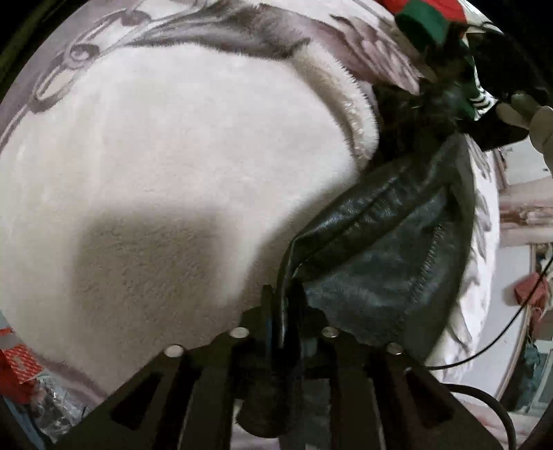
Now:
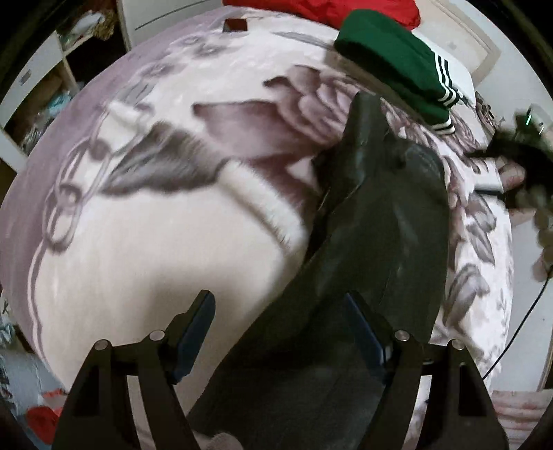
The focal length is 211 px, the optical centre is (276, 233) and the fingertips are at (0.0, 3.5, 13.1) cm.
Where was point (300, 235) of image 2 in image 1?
[370, 136]
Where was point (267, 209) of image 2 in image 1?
[347, 95]
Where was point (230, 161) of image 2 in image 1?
[312, 42]
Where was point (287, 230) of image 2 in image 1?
[362, 124]
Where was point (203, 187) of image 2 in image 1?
[270, 59]
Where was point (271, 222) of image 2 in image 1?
[349, 109]
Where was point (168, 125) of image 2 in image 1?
[239, 1]
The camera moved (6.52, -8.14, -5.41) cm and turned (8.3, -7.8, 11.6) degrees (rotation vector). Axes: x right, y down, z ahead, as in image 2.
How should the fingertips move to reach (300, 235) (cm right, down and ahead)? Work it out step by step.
Same point in image 1: (370, 136)
Lens distortion: too large to triangulate
Estimated depth ≈ 21.8 cm
Right of the camera = (x - centre x) * depth / focal length = (300 - 276) * 21.8 / 211 = 2.5 cm
Down from the camera = (y - centre y) * depth / focal length = (235 - 233) * 21.8 / 211 = 0.2 cm
From the fingertips = (right, down, depth) - fingertips = (2.5, 0.2, 21.8) - (0.0, 3.5, 13.1) = (2.5, -3.3, 8.7) cm
Would closing now pinch that exact spot? no
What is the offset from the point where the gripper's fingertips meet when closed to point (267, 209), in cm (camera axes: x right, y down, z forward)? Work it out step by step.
Same point in image 1: (347, 95)
Lens distortion: too large to triangulate
Estimated depth ≈ 20.4 cm
Right of the camera = (x - centre x) * depth / focal length = (267 - 276) * 20.4 / 211 = -0.9 cm
Down from the camera = (y - centre y) * depth / focal length = (209 - 233) * 20.4 / 211 = -2.3 cm
From the fingertips = (right, down, depth) - fingertips = (-0.9, -2.3, 20.4) - (0.0, 3.5, 13.1) = (-0.9, -5.8, 7.3) cm
Would closing now pinch that exact spot? no
